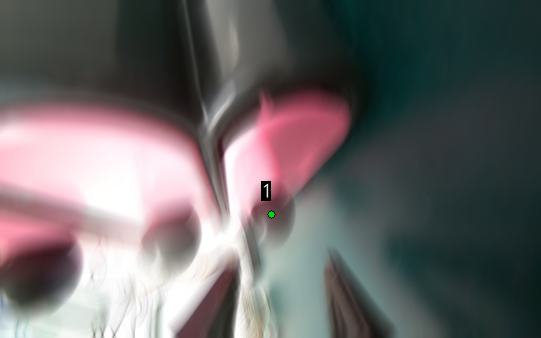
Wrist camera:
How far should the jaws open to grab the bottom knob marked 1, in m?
approx. 0.029 metres
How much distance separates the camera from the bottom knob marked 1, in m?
approx. 0.115 metres
